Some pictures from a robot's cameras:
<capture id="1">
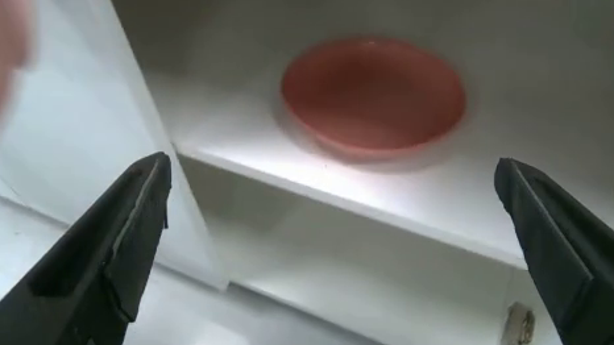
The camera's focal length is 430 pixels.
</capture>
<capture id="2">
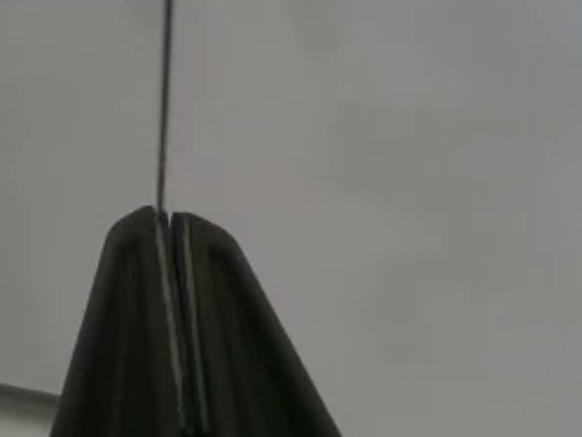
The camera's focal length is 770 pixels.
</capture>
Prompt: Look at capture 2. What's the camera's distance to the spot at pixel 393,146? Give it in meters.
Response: The spot at pixel 393,146 sits about 0.443 m away.

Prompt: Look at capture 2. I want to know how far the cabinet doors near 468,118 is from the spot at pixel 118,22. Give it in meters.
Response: Estimated: 0.187 m.

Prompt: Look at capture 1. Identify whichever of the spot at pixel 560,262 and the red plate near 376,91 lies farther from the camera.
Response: That would be the red plate near 376,91.

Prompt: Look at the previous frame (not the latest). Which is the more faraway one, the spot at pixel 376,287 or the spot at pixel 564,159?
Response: It's the spot at pixel 376,287.

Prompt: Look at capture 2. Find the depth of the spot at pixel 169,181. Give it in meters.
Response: Maybe 0.468 m.

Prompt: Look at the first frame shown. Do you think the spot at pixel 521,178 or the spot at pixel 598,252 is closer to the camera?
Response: Going with the spot at pixel 598,252.

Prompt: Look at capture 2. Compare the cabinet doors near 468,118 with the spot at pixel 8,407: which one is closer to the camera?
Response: The cabinet doors near 468,118, I think.

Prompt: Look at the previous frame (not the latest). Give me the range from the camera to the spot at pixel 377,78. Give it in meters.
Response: About 0.420 m.

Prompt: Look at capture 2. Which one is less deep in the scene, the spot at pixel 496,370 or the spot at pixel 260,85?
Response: It looks like the spot at pixel 260,85 is nearer.

